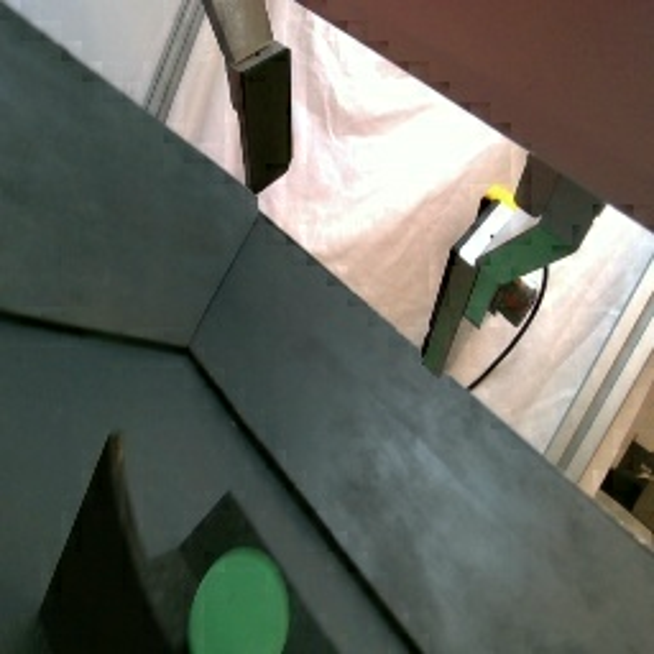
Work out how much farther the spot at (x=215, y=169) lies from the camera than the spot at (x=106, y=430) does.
255 millimetres

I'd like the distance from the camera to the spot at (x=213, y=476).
334 millimetres

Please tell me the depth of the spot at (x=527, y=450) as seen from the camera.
406 millimetres

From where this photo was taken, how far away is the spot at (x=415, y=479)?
386 millimetres

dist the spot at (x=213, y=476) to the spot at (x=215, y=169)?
341 millimetres

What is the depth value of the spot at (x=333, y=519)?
363 millimetres

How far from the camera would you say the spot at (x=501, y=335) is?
528 millimetres

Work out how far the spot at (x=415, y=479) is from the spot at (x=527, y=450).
123 millimetres

